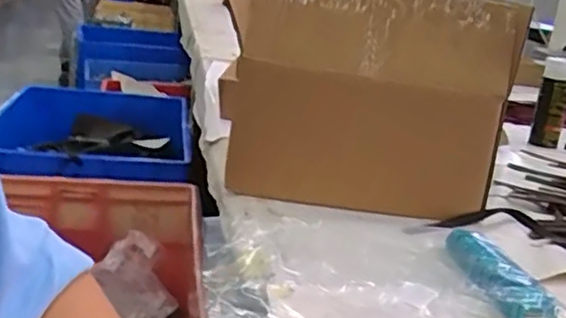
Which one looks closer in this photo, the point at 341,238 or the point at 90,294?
the point at 90,294

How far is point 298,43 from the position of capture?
36.08 inches

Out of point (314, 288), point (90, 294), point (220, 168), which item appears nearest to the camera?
point (90, 294)

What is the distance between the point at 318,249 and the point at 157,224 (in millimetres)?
1122

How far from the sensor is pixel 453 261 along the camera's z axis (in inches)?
30.33

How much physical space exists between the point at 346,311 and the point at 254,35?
1.432 feet

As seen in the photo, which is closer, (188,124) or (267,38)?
(267,38)

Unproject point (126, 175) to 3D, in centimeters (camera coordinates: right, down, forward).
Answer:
(-46.2, 5.0, 197.9)

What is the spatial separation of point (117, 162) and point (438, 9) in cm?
135.3

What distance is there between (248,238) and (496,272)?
28.1 centimetres

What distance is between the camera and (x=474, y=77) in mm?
842

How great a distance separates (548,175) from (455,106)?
1.465 feet

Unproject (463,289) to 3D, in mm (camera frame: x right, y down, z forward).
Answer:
(197, 143, 701)

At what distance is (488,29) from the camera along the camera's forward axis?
2.882ft

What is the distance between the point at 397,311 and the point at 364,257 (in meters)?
0.117

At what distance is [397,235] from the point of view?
33.25 inches

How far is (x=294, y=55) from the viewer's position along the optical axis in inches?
35.94

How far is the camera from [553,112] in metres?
1.501

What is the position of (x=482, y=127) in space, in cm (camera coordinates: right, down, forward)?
(27.5, -4.3, 88.7)

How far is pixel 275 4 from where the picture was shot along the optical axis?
2.974ft

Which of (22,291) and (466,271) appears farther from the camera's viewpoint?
(466,271)

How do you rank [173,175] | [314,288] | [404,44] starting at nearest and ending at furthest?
1. [314,288]
2. [404,44]
3. [173,175]

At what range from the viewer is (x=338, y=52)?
91.5cm
